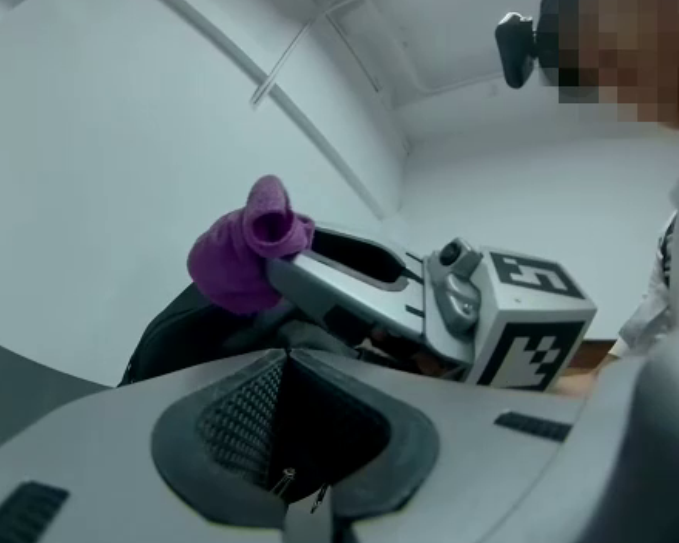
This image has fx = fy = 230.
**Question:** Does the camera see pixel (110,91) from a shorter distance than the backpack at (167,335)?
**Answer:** no

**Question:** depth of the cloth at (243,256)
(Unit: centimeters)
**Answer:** 13.3 cm.

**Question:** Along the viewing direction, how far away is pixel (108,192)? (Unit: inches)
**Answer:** It's about 17.2 in away.

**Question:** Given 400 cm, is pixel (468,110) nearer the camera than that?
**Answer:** yes

